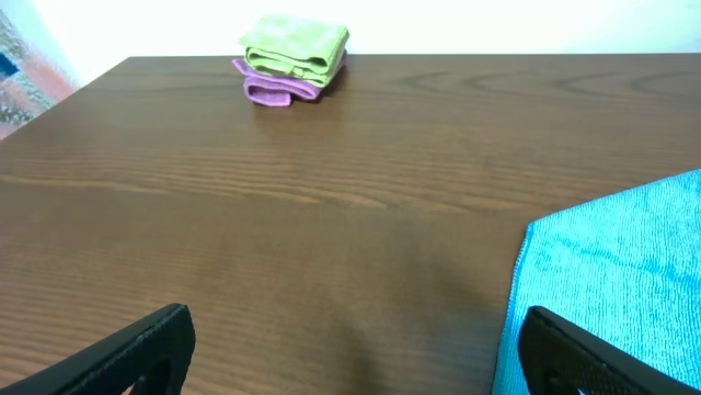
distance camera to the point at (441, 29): 0.558 m
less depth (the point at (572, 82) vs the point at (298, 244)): the point at (298, 244)
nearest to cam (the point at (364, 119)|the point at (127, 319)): the point at (127, 319)
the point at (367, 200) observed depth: 0.334 m
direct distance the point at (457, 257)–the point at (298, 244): 0.130 m
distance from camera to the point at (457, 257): 0.279 m
